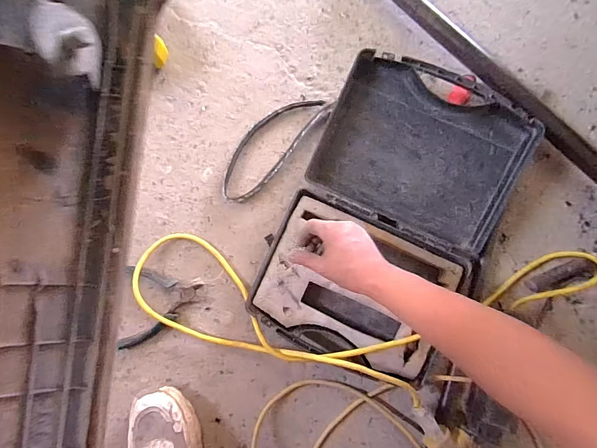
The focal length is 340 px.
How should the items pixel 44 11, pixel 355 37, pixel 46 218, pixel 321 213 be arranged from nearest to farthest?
pixel 44 11 < pixel 46 218 < pixel 321 213 < pixel 355 37

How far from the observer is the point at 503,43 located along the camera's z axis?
0.620 m

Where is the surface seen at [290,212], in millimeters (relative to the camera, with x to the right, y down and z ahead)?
(-13, -18, 538)

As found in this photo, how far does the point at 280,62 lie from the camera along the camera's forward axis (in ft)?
1.929

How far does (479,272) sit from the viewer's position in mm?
562

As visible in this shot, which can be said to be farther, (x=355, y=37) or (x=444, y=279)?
(x=355, y=37)

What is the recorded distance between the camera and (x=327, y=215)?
53.3 cm

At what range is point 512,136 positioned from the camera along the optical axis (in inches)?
21.07

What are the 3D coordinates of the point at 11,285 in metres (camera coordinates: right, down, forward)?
(-0.122, 0.026, 0.138)

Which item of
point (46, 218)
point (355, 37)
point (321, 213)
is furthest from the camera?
point (355, 37)

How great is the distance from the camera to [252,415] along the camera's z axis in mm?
550

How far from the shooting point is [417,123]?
546mm

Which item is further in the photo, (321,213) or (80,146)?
(321,213)

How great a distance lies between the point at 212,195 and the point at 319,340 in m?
0.297

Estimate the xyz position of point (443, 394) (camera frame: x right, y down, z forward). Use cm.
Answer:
(22.7, 26.9, 54.7)

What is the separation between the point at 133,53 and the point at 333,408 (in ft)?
1.875

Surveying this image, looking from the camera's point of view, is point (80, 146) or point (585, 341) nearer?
point (80, 146)

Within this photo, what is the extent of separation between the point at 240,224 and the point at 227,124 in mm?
173

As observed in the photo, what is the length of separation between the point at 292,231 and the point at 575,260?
45.5cm

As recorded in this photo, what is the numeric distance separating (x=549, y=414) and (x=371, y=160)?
392mm

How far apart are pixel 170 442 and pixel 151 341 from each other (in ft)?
0.495

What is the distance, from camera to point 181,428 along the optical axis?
499mm

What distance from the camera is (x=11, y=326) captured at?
0.140 meters
